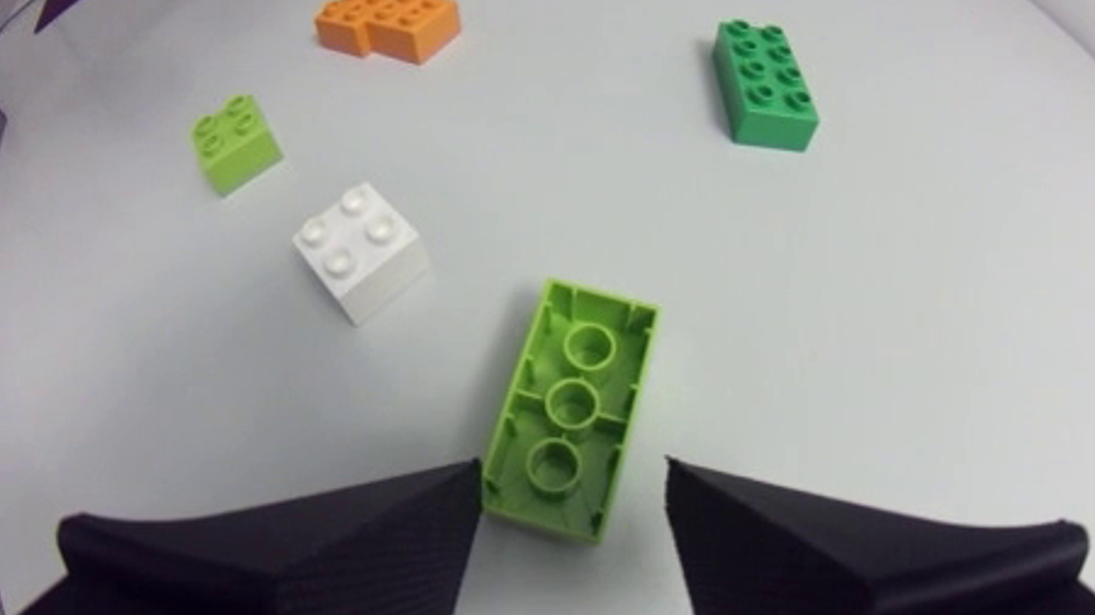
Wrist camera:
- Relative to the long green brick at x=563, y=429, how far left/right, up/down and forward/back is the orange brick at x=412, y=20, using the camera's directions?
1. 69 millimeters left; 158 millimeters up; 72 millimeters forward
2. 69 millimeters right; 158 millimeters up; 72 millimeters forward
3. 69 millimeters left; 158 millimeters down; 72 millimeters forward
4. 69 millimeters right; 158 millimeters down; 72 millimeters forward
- 1. 69 millimeters left; 158 millimeters up; 72 millimeters forward
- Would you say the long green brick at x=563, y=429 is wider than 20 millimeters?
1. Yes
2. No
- 1. Yes
